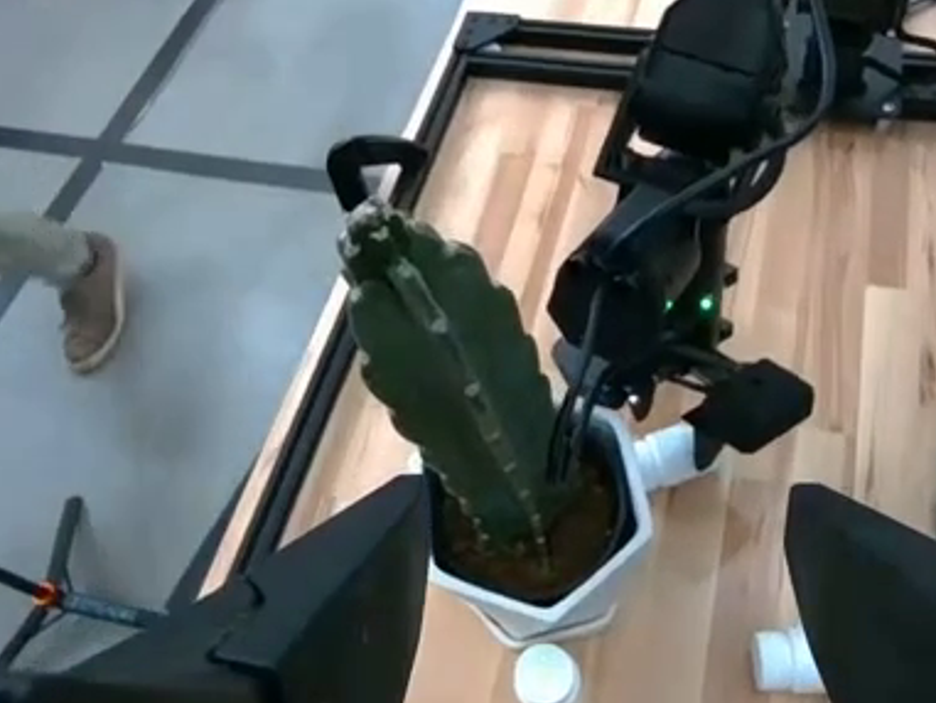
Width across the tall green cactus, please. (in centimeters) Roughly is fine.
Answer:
Best guess: 7 cm.
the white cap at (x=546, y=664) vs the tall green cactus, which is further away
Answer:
The white cap is further.
